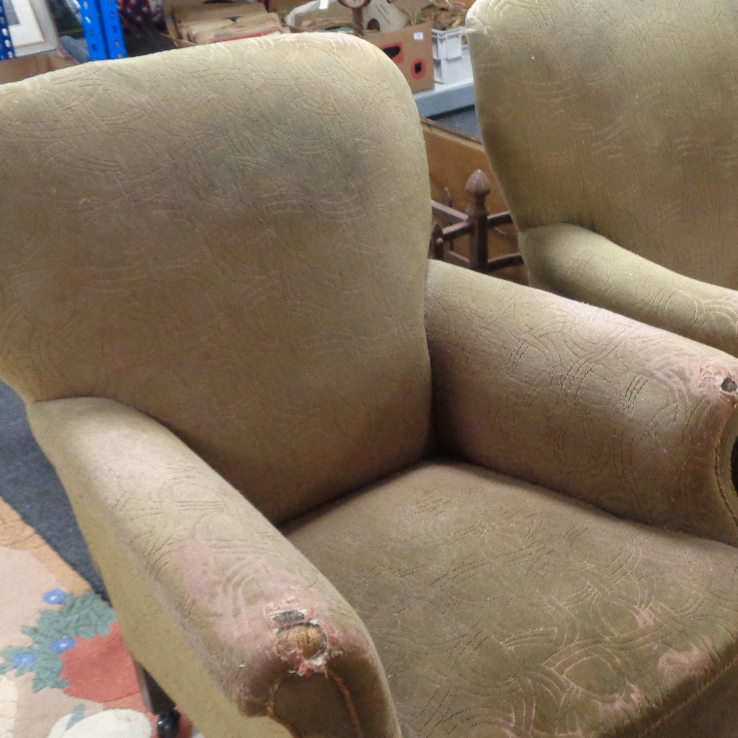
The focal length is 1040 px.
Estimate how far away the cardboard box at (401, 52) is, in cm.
341.4
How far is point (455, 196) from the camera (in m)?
2.246
